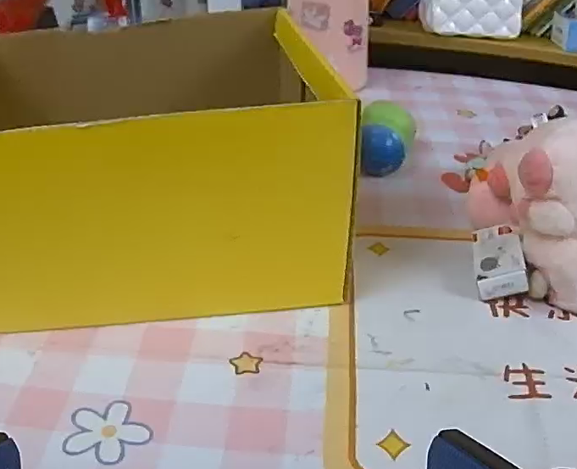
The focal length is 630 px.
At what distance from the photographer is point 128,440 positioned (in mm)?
262

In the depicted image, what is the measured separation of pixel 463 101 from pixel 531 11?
0.213m

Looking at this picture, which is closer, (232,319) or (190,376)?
(190,376)

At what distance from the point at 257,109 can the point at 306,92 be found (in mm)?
119

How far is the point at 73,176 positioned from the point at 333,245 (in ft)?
0.438

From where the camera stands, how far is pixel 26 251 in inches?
11.58

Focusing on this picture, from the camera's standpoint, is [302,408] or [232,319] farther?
[232,319]

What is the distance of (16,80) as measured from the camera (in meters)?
0.445

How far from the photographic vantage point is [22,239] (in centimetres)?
29.1

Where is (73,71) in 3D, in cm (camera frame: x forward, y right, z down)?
(45.1, -16.1, -12.6)

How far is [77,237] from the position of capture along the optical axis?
29.5 centimetres

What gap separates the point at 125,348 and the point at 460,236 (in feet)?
0.751

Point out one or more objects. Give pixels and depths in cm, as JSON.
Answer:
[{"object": "yellow box", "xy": [122, 217], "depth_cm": 29.4}]

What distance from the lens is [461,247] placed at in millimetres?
402

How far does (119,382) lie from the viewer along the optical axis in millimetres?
292

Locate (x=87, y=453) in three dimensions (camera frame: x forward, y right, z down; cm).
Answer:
(25.4, -8.7, 9.5)

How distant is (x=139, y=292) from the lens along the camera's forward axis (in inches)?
12.58

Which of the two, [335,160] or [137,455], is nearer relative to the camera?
[137,455]
